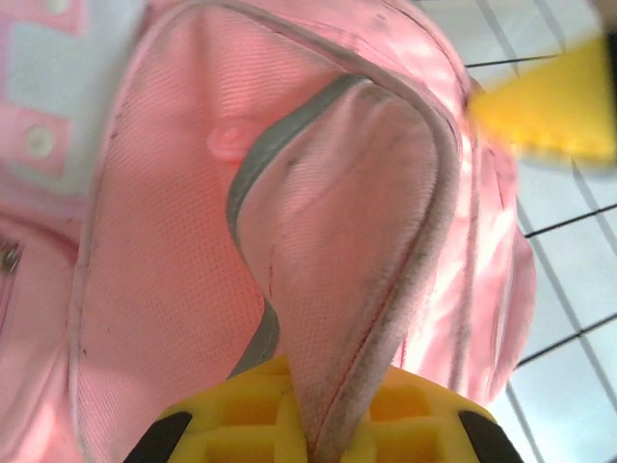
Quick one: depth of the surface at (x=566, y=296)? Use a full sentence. The z-distance from the camera to the surface at (x=566, y=296) is 36.2 cm.
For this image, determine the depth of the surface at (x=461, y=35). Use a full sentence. The surface at (x=461, y=35) lies at roughly 44.3 cm from the camera.
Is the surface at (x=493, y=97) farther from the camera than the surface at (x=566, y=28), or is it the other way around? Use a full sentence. Of the surface at (x=493, y=97) and the surface at (x=566, y=28), the more remote from the camera is the surface at (x=566, y=28).
